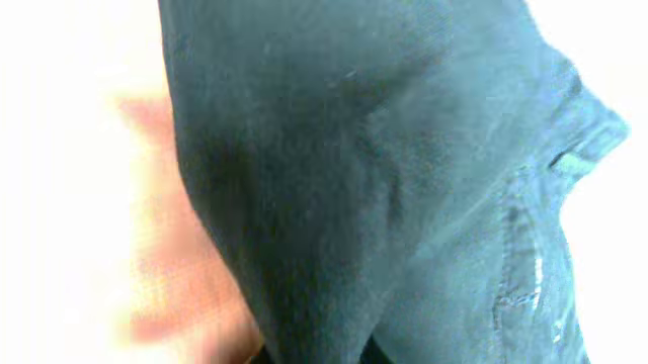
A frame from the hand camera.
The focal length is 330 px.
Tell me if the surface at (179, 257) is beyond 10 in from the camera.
no

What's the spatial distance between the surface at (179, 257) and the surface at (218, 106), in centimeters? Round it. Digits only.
5

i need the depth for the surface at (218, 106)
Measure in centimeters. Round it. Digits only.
10

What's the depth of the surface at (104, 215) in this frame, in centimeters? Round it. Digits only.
9

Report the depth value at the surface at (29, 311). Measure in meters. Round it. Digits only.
0.08

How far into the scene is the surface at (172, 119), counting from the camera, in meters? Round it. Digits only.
0.10

